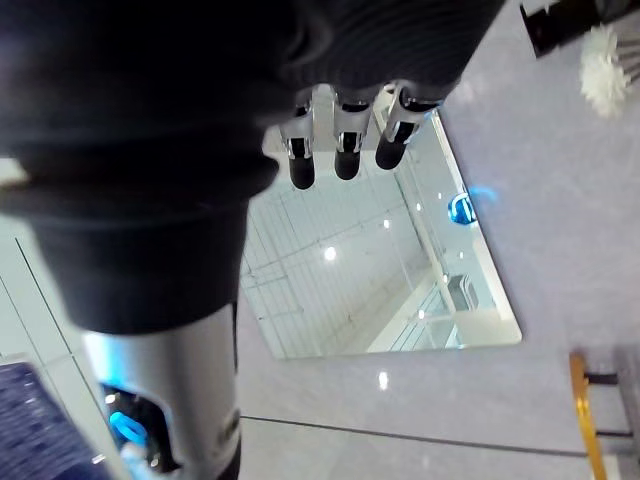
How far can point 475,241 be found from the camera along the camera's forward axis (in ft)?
1.39

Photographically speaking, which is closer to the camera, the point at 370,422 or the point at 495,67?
the point at 495,67

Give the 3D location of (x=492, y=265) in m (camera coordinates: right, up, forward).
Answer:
(0.254, -0.021, 0.422)

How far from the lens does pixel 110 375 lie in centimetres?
9.9

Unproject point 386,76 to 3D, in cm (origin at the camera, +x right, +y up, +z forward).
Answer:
(1.5, 3.6, 6.2)

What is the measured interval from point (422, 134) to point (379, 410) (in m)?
0.54

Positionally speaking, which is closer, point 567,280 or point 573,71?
point 573,71

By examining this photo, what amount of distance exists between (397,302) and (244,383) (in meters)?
0.60

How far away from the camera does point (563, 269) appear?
1.243 feet

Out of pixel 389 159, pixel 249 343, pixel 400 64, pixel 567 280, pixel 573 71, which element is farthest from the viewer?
pixel 249 343

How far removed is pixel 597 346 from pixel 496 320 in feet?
0.38

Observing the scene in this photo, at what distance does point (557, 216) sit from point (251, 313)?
0.65 metres

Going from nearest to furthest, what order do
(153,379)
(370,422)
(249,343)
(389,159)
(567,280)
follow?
(153,379) < (389,159) < (567,280) < (370,422) < (249,343)

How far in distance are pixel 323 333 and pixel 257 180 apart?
24.68 inches

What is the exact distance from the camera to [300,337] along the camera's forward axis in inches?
27.65

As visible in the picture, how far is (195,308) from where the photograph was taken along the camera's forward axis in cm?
8.4

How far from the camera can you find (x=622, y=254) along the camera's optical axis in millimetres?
342

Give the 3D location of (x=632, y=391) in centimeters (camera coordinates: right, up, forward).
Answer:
(41.5, -18.2, 37.5)

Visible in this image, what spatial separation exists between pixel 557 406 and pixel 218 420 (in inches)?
21.00

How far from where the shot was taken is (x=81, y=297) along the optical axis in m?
0.07

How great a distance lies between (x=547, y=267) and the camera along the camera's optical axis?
0.39 metres

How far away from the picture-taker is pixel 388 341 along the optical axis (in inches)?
22.21

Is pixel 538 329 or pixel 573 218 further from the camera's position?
pixel 538 329
